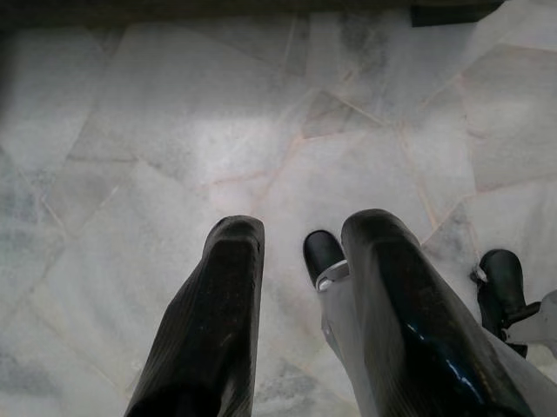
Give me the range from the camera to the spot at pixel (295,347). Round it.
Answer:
The distance between the lens and the spot at pixel (295,347) is 0.64 meters.
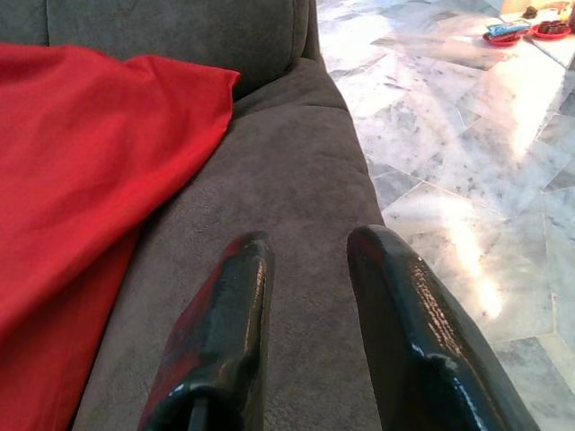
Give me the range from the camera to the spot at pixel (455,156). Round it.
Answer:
The distance between the lens and the spot at pixel (455,156) is 1.19 meters.
